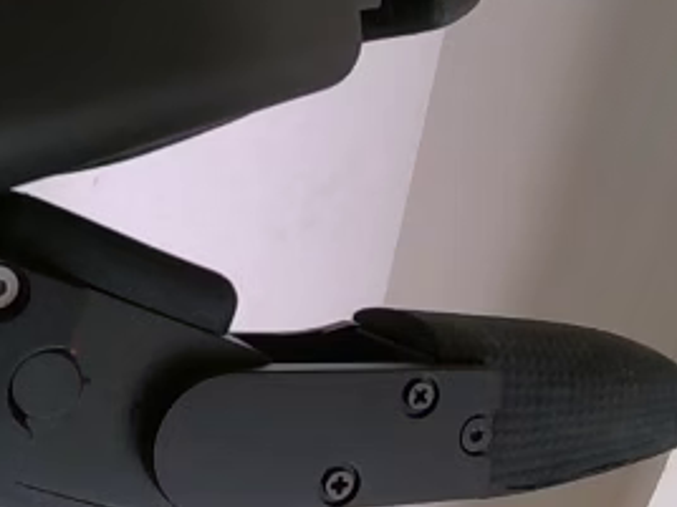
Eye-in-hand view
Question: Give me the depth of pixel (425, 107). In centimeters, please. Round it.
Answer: 50 cm, roughly.

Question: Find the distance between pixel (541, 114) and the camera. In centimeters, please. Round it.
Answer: Somewhere near 49 cm.

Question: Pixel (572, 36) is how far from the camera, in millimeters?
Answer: Maybe 470 mm.

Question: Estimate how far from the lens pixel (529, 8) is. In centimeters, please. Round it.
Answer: Its depth is about 47 cm.

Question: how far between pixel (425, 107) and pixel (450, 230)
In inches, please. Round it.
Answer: My estimate is 3 in.

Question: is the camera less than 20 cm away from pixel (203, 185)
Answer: nope

